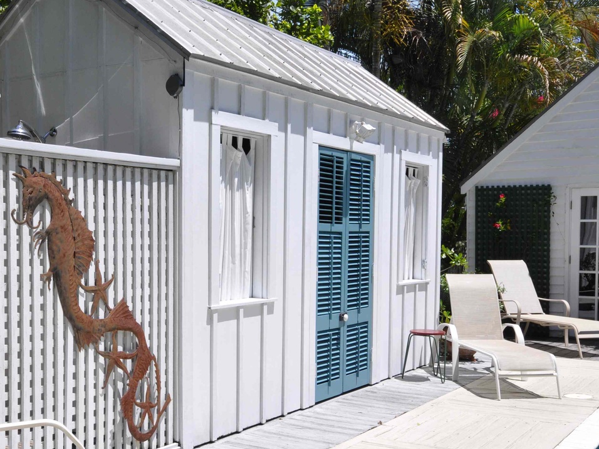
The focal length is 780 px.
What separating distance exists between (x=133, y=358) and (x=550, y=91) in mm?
14467

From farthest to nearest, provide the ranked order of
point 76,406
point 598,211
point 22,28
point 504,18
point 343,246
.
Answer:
point 504,18 → point 598,211 → point 343,246 → point 22,28 → point 76,406

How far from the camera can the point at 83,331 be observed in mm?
4988

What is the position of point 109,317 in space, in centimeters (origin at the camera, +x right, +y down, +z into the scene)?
(-128, 63, 517)

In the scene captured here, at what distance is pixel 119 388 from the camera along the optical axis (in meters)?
5.27

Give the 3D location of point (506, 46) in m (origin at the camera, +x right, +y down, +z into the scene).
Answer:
(4.51, -3.87, 17.46)

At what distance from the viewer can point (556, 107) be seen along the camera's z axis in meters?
13.2

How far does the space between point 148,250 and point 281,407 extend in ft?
7.30

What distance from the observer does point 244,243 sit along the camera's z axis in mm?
6665

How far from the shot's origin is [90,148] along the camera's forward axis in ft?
19.0

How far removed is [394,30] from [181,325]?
44.7ft

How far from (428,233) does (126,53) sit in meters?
5.27

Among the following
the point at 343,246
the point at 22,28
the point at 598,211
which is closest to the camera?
the point at 22,28

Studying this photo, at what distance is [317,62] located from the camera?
8.62 meters

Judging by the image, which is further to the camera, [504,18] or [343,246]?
[504,18]

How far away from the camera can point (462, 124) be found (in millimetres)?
20353

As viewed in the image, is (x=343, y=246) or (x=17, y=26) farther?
(x=343, y=246)

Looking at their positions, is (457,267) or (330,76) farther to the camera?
(457,267)

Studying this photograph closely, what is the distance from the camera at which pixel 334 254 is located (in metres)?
7.77

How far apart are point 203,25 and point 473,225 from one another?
8.39 meters

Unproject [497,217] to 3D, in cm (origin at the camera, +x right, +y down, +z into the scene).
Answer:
(343, -11, 1371)

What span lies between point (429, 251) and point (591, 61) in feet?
37.9

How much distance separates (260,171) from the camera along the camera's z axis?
22.2 ft
